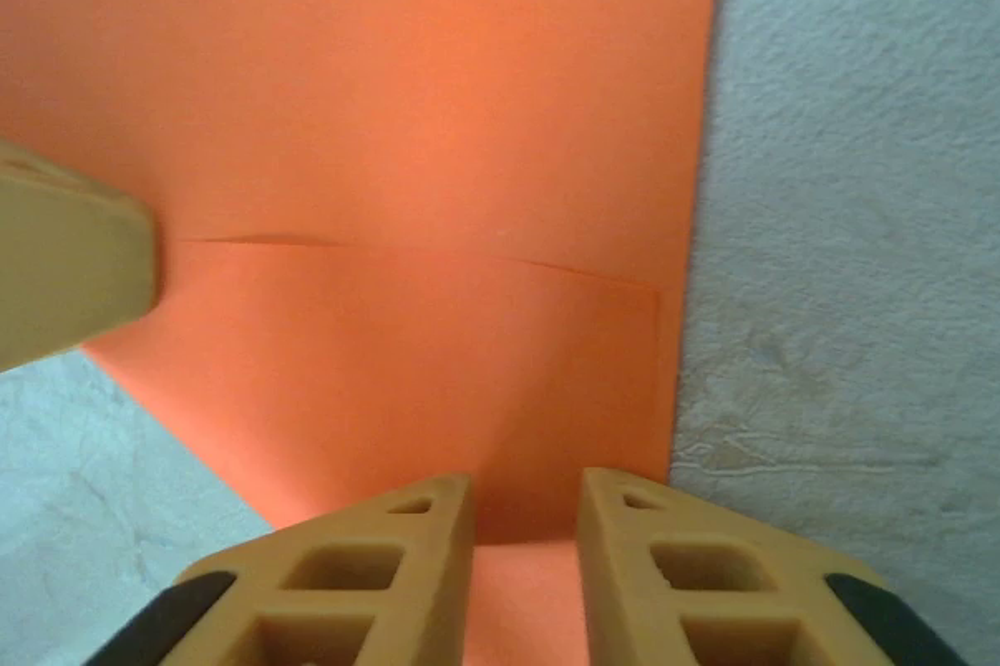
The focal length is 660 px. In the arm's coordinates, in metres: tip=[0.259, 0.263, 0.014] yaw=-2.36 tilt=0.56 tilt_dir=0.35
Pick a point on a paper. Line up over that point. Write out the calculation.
Paper: at (417, 86)
Spot straight below the gripper: (540, 491)
Gap right in the picture ≈ -0.019 m
Gap up in the picture ≈ 0.057 m
Picture right, in the arm's axes = (cos(yaw), sin(yaw)) = (cos(-2.36), sin(-2.36)) = (-0.710, -0.704)
Picture up, in the arm's axes = (-sin(yaw), cos(yaw)) = (0.704, -0.710)
Move = gap right × picture right + gap up × picture up = -0.019 × (-0.710, -0.704) + 0.057 × (0.704, -0.710) = (0.054, -0.027) m
Goal = tip + move = (0.259, 0.263) + (0.054, -0.027) = (0.313, 0.236) m
Distance to move = √(0.054² + (-0.027)²) = 0.060 m
Lined up already (within 0.02 m)? 0.060 ≥ 0.02, so no
